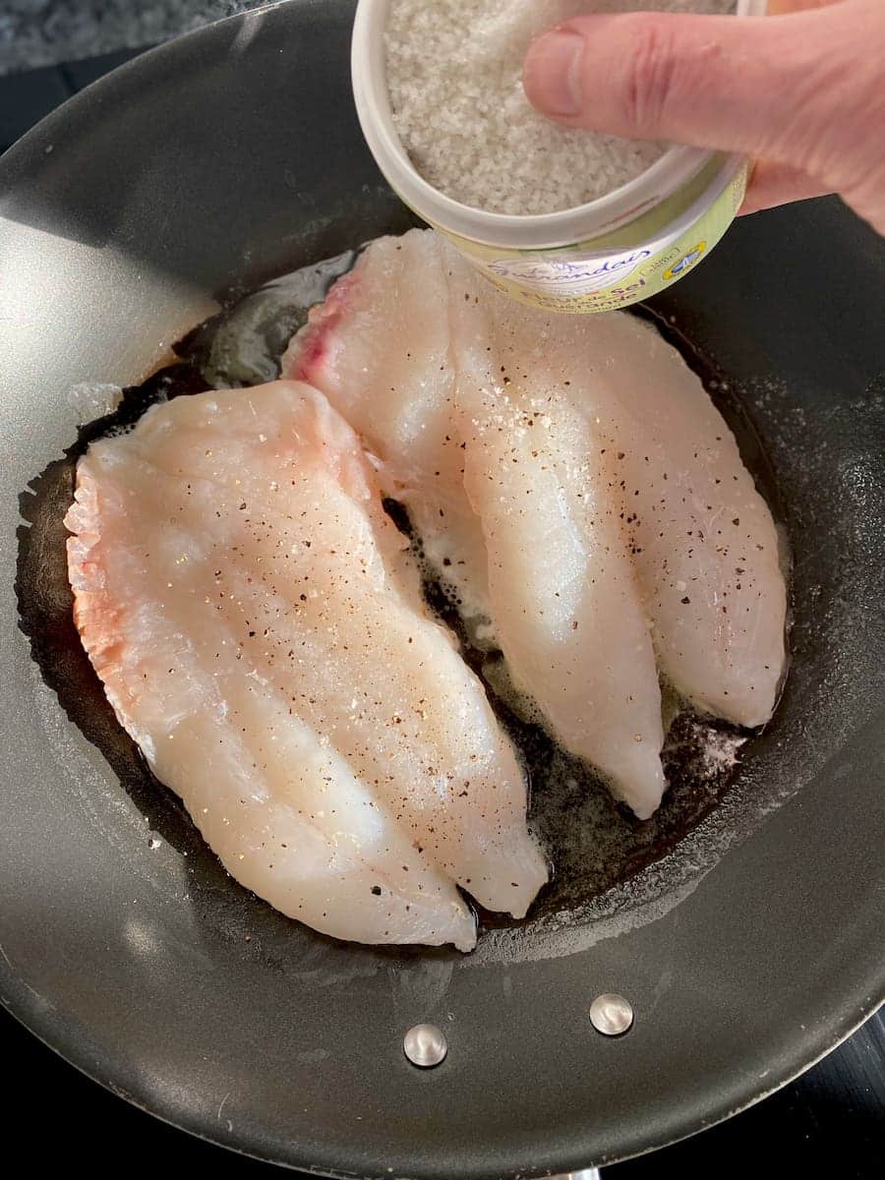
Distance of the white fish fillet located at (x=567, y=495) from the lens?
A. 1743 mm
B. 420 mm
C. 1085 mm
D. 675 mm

B

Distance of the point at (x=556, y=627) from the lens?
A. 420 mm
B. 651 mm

A

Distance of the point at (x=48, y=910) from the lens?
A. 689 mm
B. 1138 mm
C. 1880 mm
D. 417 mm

D

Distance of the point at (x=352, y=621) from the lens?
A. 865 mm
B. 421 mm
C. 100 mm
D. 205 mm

B

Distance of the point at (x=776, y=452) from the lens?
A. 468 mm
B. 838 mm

A

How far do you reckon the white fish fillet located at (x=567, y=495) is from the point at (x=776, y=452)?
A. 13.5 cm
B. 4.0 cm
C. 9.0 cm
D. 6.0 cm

C

